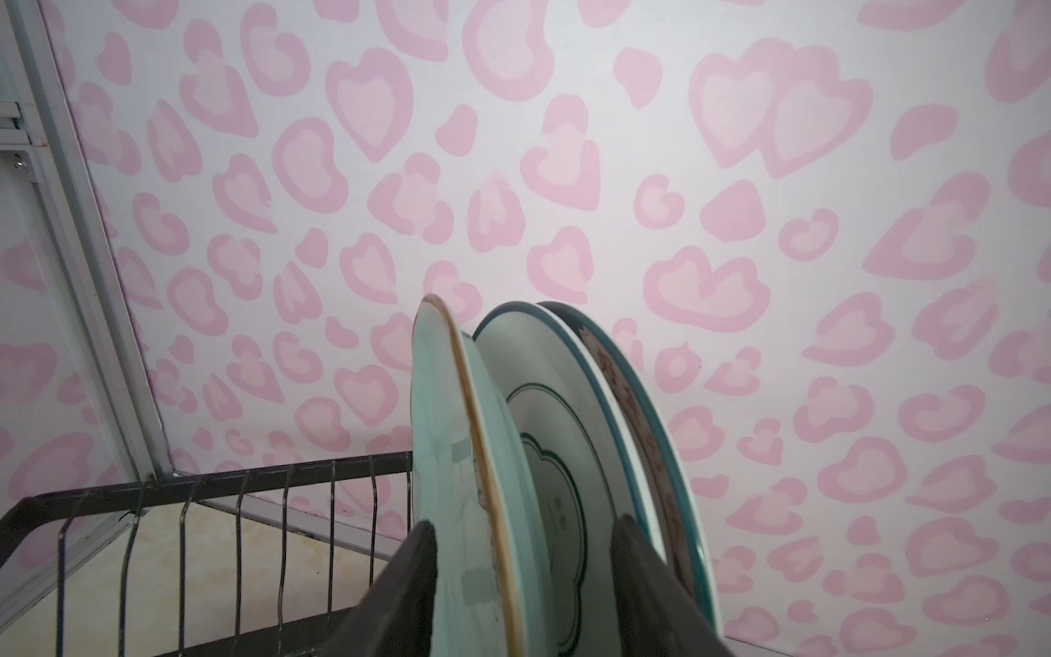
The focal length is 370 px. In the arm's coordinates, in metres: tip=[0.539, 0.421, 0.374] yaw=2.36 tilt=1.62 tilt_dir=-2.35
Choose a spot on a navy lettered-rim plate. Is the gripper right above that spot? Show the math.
Navy lettered-rim plate: at (631, 399)
Spot straight below the gripper: (523, 539)
Offset right in the picture ≈ 0.028 m
Offset up in the picture ≈ 0.025 m
Picture right, in the arm's axes = (cos(yaw), sin(yaw)) = (cos(2.36), sin(2.36)) = (-0.710, 0.704)
Picture up, in the arm's axes = (-sin(yaw), cos(yaw)) = (-0.704, -0.710)
Move = offset right * picture right + offset up * picture up = 0.028 * (-0.710, 0.704) + 0.025 * (-0.704, -0.710) = (-0.037, 0.002) m
Target = tip + move = (0.539, 0.421) + (-0.037, 0.002) = (0.502, 0.423) m
Distance to move = sqrt((-0.037)^2 + 0.002^2) = 0.037 m
Lined up (within 0.02 m)? 0.037 >= 0.02, so no
